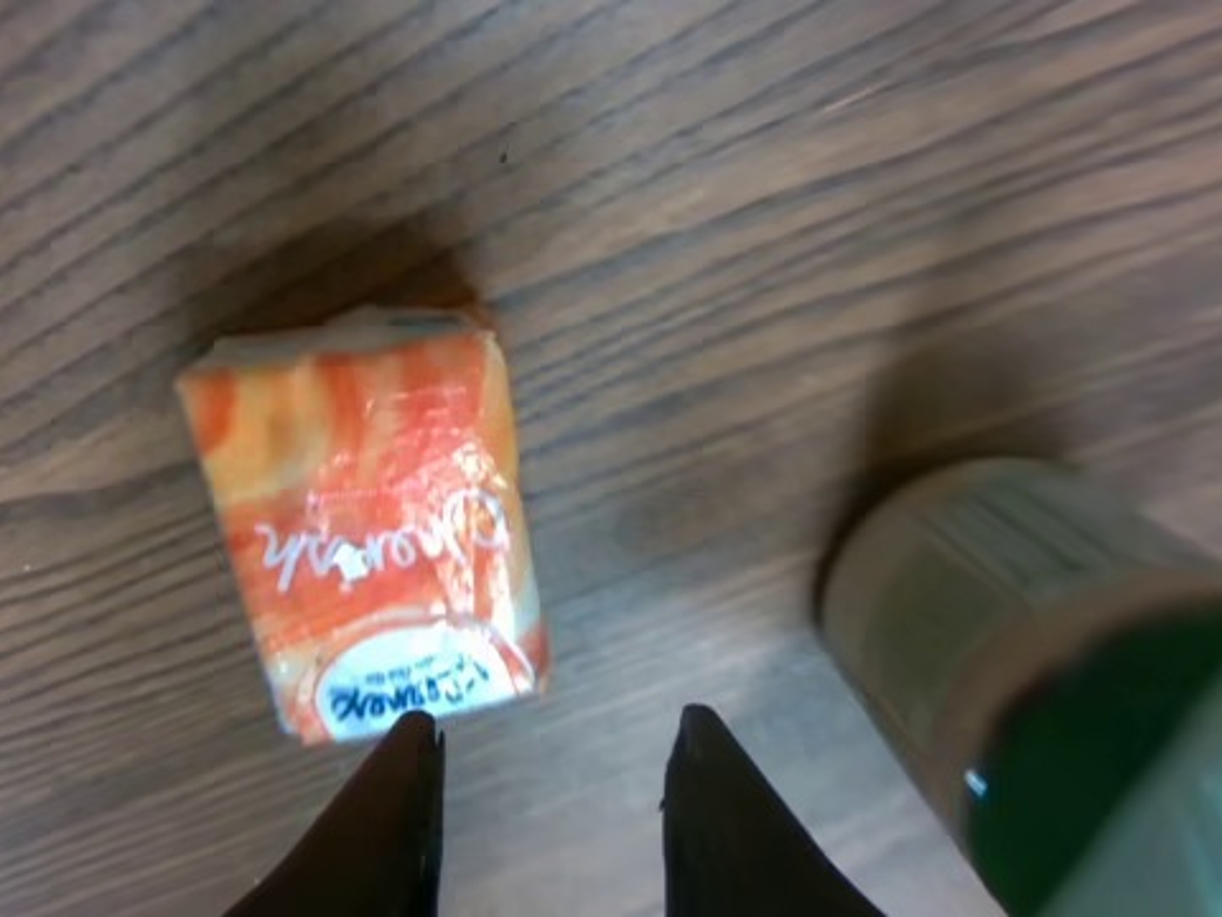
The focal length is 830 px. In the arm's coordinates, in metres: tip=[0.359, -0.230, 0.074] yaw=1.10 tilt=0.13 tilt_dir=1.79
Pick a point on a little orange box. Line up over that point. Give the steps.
Little orange box: at (375, 523)
Spot straight below the gripper: (506, 544)
Gap right in the picture: about -0.023 m
Gap up in the picture: about 0.005 m
Picture right, in the arm's axes = (cos(yaw), sin(yaw)) = (cos(1.10), sin(1.10)) = (0.454, 0.891)
Picture up, in the arm's axes = (-sin(yaw), cos(yaw)) = (-0.891, 0.454)
Move = gap right * picture right + gap up * picture up = -0.023 * (0.454, 0.891) + 0.005 * (-0.891, 0.454) = (-0.015, -0.018) m
Target = tip + move = (0.359, -0.230) + (-0.015, -0.018) = (0.344, -0.248) m
Distance to move = sqrt((-0.015)^2 + (-0.018)^2) = 0.023 m
Lined up before moving (within 0.02 m)? 0.023 >= 0.02, so no
